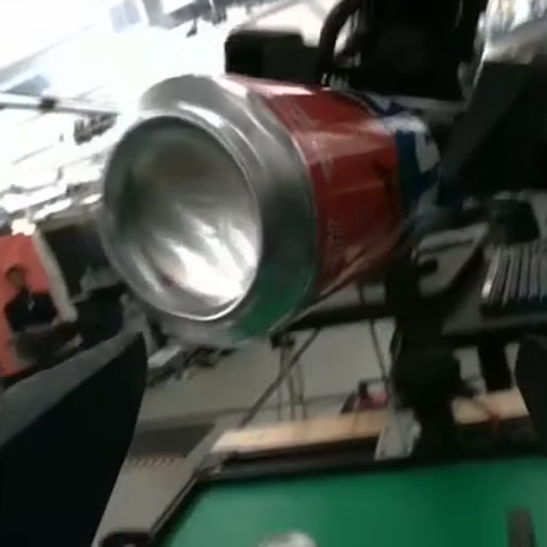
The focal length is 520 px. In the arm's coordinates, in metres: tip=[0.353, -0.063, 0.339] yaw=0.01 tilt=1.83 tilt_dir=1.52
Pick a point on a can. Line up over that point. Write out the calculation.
Can: at (270, 175)
Where the gripper would land: (334, 355)
Error right in the image ≈ -0.004 m
Error up in the image ≈ -0.002 m
Image right, in the arm's axes = (cos(yaw), sin(yaw)) = (cos(0.01), sin(0.01)) = (1.000, 0.010)
Image up, in the arm's axes = (-sin(yaw), cos(yaw)) = (-0.010, 1.000)
Move = error right × image right + error up × image up = -0.004 × (1.000, 0.010) + (-0.002) × (-0.010, 1.000) = (-0.004, -0.002) m
New position = tip + move = (0.353, -0.063) + (-0.004, -0.002) = (0.349, -0.065) m
Length of the move = √((-0.004)² + (-0.002)²) = 0.004 m
Lined up before moving (within 0.02 m)? 0.004 < 0.02, so yes
